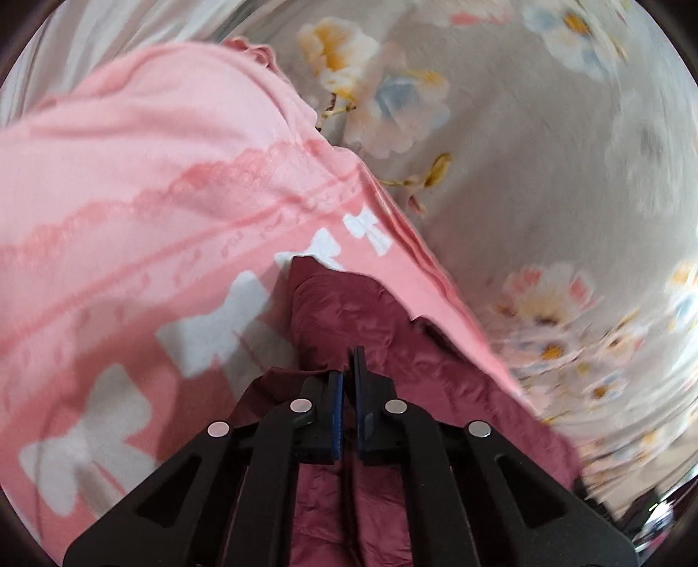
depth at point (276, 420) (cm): 6.9
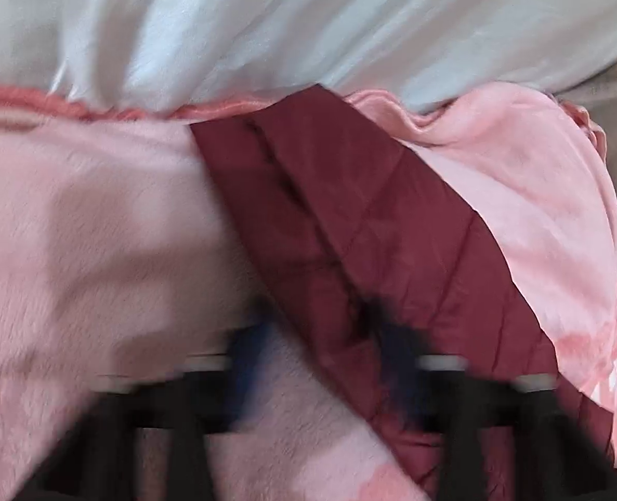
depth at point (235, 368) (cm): 8.1
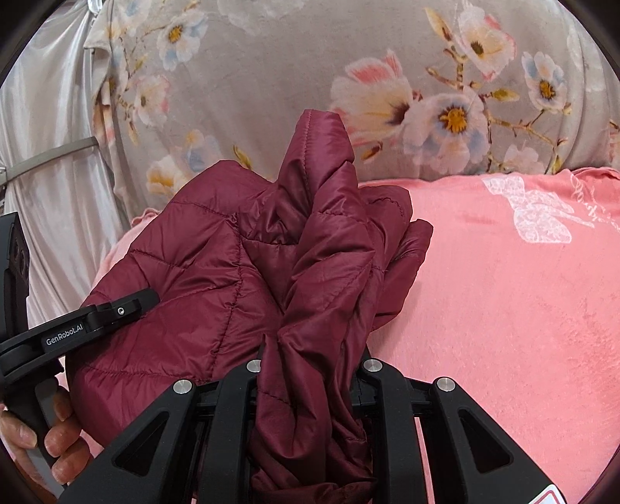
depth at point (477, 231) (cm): 28.1
